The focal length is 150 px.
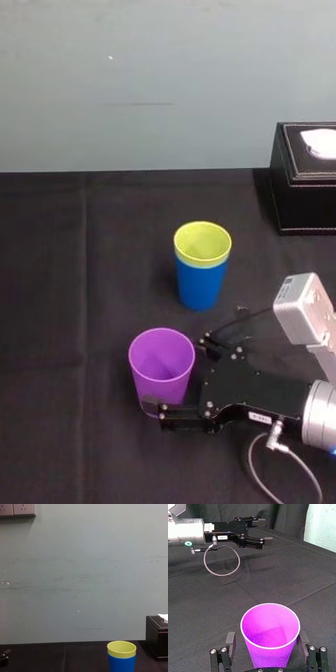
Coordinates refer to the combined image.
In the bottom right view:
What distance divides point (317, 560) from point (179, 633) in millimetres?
414

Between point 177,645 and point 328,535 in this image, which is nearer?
point 177,645

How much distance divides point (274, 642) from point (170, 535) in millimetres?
285

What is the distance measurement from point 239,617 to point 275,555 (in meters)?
0.290

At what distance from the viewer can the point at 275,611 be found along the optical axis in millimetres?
190

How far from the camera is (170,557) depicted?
0.541m

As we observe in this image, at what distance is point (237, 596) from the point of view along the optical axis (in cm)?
33.7

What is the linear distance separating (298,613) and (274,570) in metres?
0.175

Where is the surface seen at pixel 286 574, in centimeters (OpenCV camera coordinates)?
(9.0, -3.5, 40.1)

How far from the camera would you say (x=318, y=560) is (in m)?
0.458

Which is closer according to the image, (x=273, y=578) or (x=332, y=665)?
(x=332, y=665)

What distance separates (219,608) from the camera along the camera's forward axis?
308 millimetres

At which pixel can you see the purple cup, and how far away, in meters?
(269,634), 0.209 meters

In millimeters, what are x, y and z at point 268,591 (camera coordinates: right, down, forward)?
(38, 8, 346)

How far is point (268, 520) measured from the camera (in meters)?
0.807

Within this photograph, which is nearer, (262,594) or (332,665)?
(332,665)

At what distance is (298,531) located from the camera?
0.798 meters

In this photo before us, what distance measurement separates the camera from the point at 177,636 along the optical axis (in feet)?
0.848
